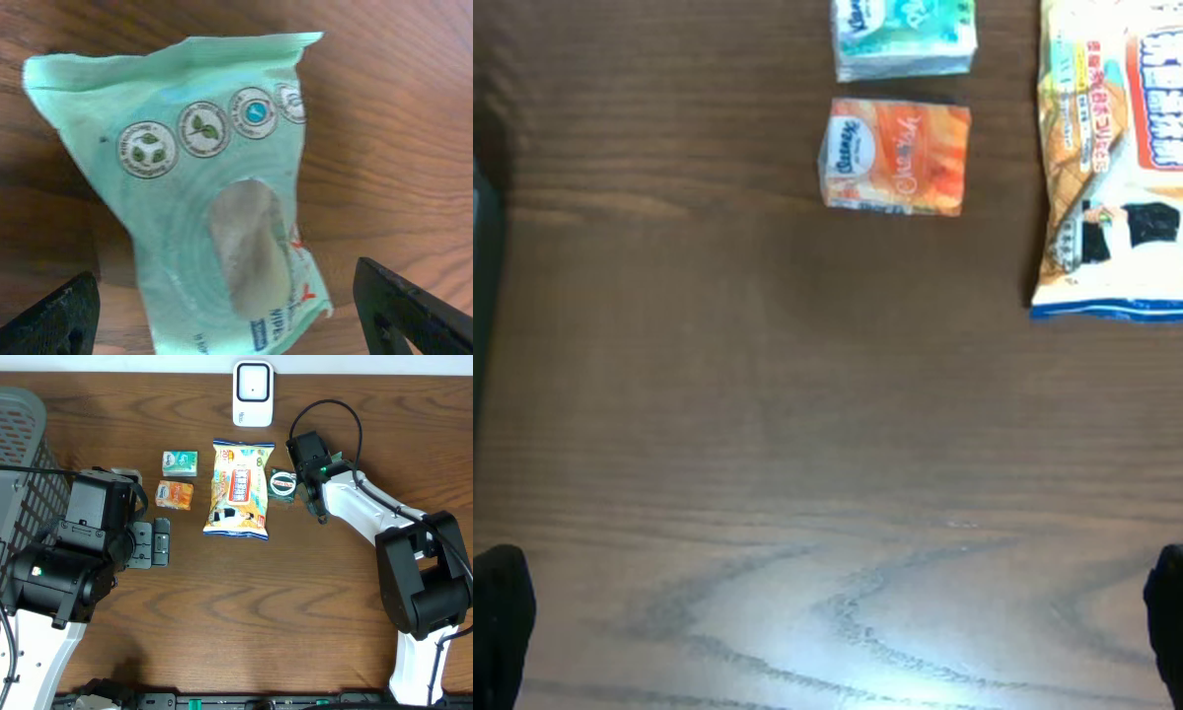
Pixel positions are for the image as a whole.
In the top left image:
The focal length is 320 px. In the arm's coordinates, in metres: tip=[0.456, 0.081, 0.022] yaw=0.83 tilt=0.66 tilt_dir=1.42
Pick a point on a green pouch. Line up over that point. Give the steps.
Green pouch: pixel (199, 167)
Going straight down, the gripper lands at: (214, 293)
Gap right in the picture ≈ -0.010 m
Gap up in the picture ≈ 0.037 m
Picture right, in the arm's axes = (cos(yaw), sin(yaw)) = (cos(0.83), sin(0.83)) = (0.675, 0.738)
Picture up, in the arm's axes = (-sin(yaw), cos(yaw)) = (-0.738, 0.675)
Move = gap right · picture right + gap up · picture up = -0.010 · (0.675, 0.738) + 0.037 · (-0.738, 0.675) = (-0.034, 0.018) m
Goal = tip + move = (0.456, 0.081) + (-0.034, 0.018) = (0.422, 0.099) m
Distance to move = √((-0.034)² + 0.018²) = 0.038 m
Lined up before moving (within 0.02 m)? 0.038 ≥ 0.02, so no
